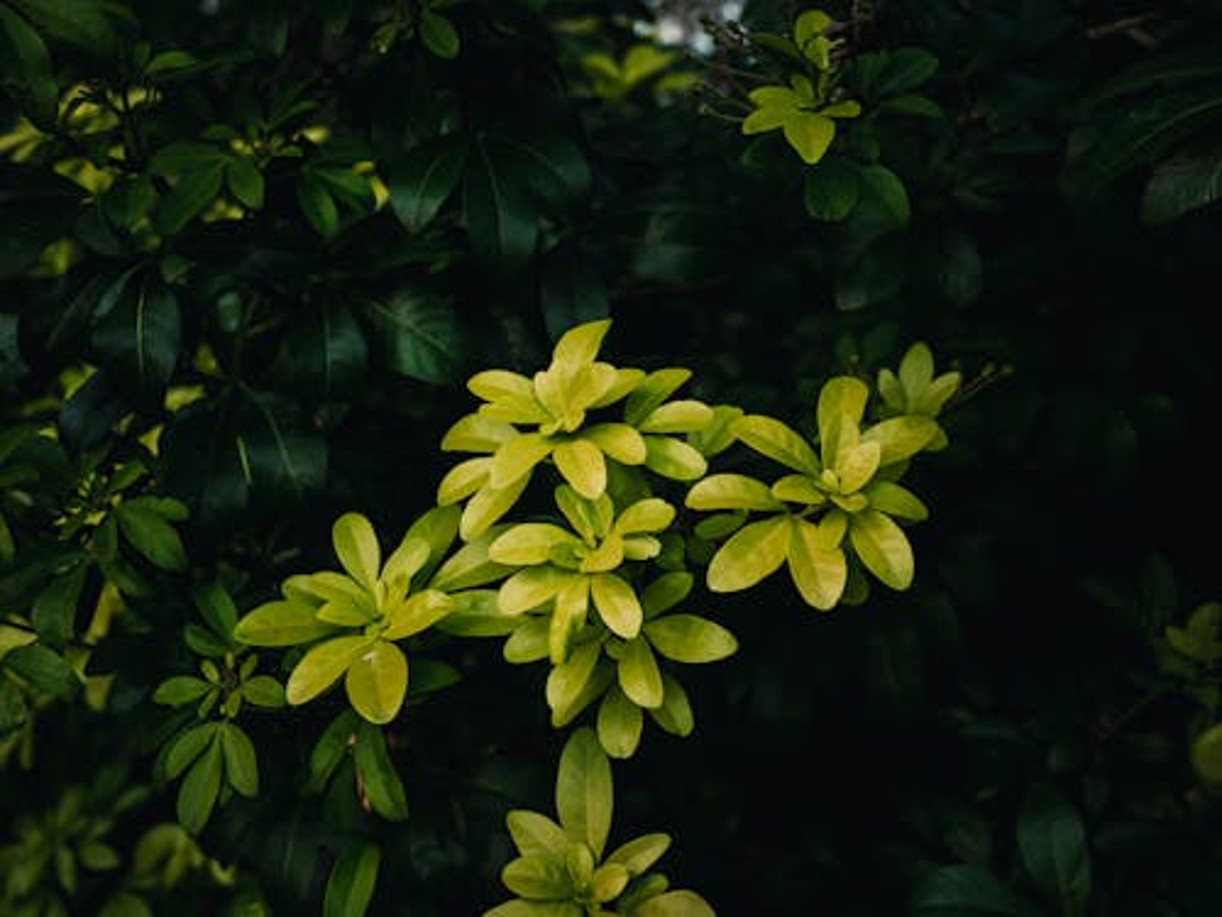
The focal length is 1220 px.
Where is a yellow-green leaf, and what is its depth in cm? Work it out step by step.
Location: (282, 624)
Endpoints: (235, 627), (333, 624)
Size in the image = sqrt((333 - 235)**2 + (627 - 624)**2) = 98 px
Actual size ~ 3.8 cm
Distance = focal length * actual size / size in the image = 1220 * 3.8 / 98 = 47.3 cm
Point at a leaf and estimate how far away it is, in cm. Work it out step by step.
Location: (140, 341)
Endpoints: (140, 409), (145, 275)
Size in the image = sqrt((145 - 140)**2 + (409 - 275)**2) = 134 px
Actual size ~ 5.9 cm
Distance = focal length * actual size / size in the image = 1220 * 5.9 / 134 = 53.7 cm
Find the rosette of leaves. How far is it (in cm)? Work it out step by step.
Location: (568, 429)
Endpoints: (438, 485), (705, 404)
Size in the image = sqrt((705 - 438)**2 + (485 - 404)**2) = 279 px
Actual size ~ 10.7 cm
Distance = focal length * actual size / size in the image = 1220 * 10.7 / 279 = 46.8 cm
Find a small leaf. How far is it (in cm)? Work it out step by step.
Location: (585, 791)
Endpoints: (580, 729), (597, 857)
Size in the image = sqrt((597 - 580)**2 + (857 - 729)**2) = 129 px
Actual size ~ 5.1 cm
Distance = focal length * actual size / size in the image = 1220 * 5.1 / 129 = 48.2 cm
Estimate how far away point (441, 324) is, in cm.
57.3
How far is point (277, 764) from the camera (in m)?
0.561
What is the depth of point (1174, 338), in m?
0.654
